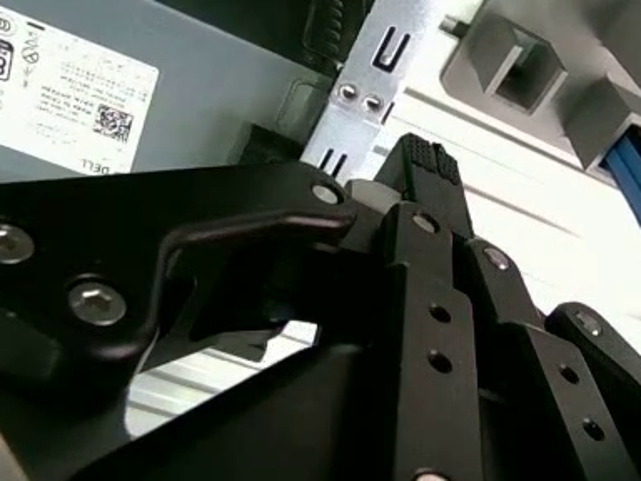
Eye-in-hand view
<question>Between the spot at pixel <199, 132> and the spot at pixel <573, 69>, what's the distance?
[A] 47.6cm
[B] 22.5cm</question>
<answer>B</answer>
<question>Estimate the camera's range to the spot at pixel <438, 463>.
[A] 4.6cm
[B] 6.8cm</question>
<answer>B</answer>
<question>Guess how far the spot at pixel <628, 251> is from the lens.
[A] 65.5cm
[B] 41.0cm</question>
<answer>B</answer>
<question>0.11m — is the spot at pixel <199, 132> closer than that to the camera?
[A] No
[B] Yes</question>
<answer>A</answer>
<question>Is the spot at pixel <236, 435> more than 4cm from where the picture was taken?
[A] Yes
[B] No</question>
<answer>A</answer>
